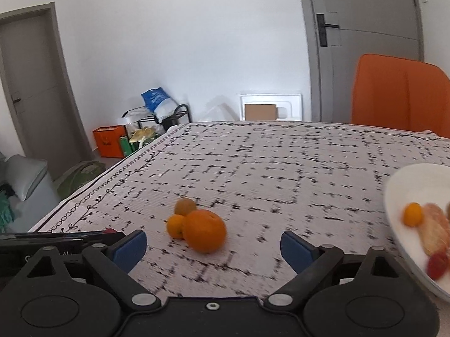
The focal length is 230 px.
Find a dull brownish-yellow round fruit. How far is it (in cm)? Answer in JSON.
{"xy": [184, 205], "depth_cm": 25.1}
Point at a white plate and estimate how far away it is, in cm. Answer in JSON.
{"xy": [413, 182], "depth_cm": 19.4}
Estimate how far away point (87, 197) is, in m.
0.335
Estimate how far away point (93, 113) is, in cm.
239.8
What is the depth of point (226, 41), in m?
1.521
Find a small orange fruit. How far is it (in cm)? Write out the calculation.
Location: (175, 222)
Endpoints: (174, 238), (175, 214)
Apparent span = √((175 − 174)² + (238 − 214)²) = 24 px
Real span ≈ 2.4 cm
Depth = focal length × real span ÷ apparent span = 230 × 2.4 ÷ 24 = 23.0 cm
